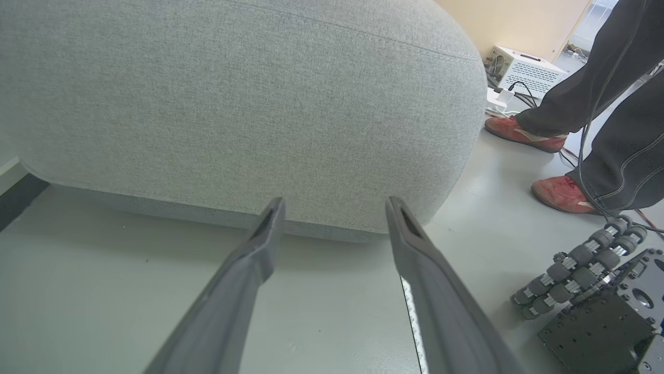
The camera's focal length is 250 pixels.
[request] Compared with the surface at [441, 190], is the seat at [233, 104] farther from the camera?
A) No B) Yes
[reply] A)
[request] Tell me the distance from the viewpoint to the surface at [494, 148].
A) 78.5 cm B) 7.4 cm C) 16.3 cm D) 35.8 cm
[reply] A)
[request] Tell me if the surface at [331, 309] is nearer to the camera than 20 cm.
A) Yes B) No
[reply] B)
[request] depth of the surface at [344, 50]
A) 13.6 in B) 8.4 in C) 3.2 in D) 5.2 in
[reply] B)
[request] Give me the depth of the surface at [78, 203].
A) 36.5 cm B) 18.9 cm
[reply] A)
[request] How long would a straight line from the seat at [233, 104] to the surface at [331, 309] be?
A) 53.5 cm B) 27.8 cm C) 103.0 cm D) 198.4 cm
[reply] B)
